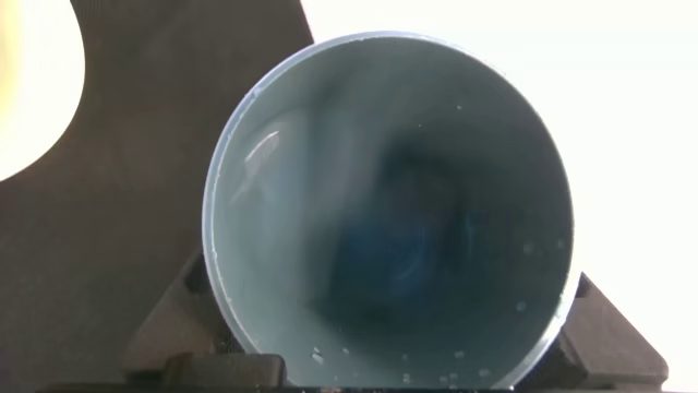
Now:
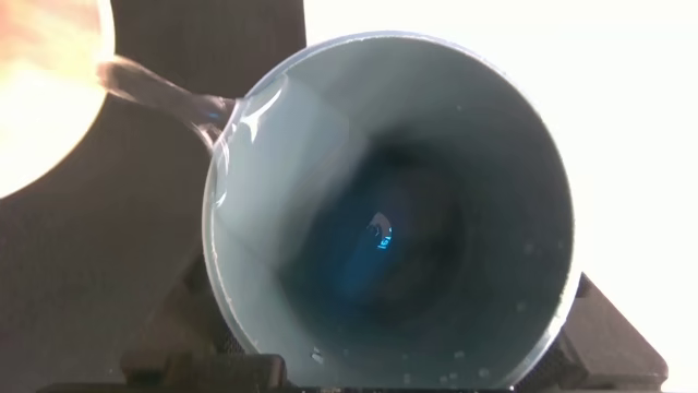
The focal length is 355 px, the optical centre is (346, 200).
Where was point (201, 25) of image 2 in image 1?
[205, 42]
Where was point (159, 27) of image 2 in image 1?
[167, 51]
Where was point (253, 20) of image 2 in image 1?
[254, 27]
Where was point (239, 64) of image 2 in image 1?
[250, 72]
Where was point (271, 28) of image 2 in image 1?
[273, 32]
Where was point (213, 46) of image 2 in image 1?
[221, 59]
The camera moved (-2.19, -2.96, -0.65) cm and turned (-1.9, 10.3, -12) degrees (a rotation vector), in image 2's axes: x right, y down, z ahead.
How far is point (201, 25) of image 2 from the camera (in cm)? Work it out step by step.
In image 1: (205, 42)
Lens distortion: small
With the camera's turn undone = (205, 42) rotated by (1.9, -10.3, 12) degrees = (165, -23)
Disparity in y = -23 - 25 = -48 px
Pixels from centre = -23 - 200 = -223 px
Depth = (focal length * move down - pixels from centre * move ahead) / disparity = (355 * (-2.96) - (-223) * (-0.65)) / (-48) = (-1050.8 - 144.95) / (-48) = -1195.75 / (-48) = 24.9 cm
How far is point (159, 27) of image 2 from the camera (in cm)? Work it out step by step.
In image 1: (167, 51)
Lens distortion: small
With the camera's turn undone = (167, 51) rotated by (1.9, -10.3, 12) degrees = (117, -26)
Disparity in y = -26 - 27 = -53 px
Pixels from centre = -26 - 200 = -226 px
Depth = (focal length * move down - pixels from centre * move ahead) / disparity = (355 * (-2.96) - (-226) * (-0.65)) / (-53) = (-1050.8 - 146.9) / (-53) = -1197.7 / (-53) = 22.6 cm
